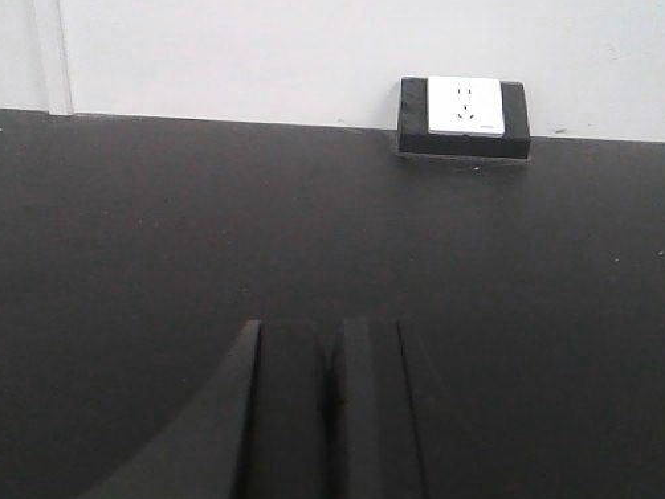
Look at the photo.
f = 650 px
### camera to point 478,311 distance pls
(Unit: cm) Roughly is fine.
About 46 cm

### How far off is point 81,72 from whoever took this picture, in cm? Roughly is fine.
About 81 cm

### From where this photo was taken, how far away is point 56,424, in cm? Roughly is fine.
About 35 cm

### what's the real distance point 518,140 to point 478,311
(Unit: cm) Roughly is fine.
About 33 cm

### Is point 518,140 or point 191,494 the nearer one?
Point 191,494

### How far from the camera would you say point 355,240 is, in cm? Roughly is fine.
About 55 cm

